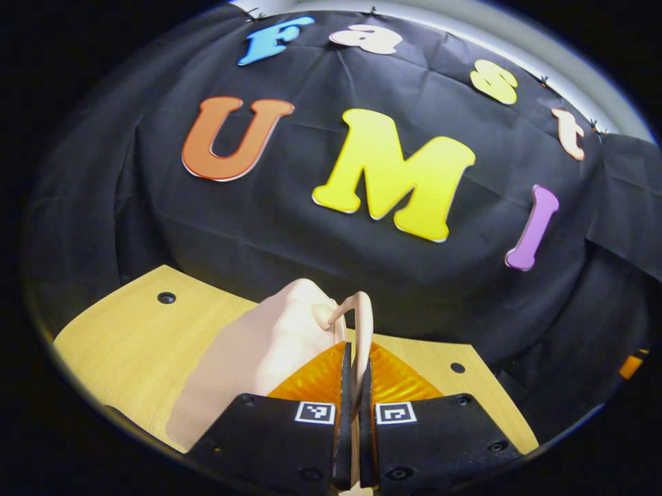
please estimate depth for the spot at pixel (200, 348)
=> 35.6 centimetres
am i right that the spot at pixel (196, 303) is further from camera than the spot at pixel (376, 368)
Write 1 for yes and 0 for no.
=> 1
distance the spot at pixel (376, 368) and the spot at pixel (228, 317)
=> 50.7 centimetres
Please tell me the depth of the spot at pixel (412, 232) as seen from the camera.
=> 50.3 centimetres
Estimate the camera's range to the spot at pixel (415, 295).
=> 56.1 centimetres
depth from camera for the spot at pixel (228, 317)
=> 49.4 centimetres
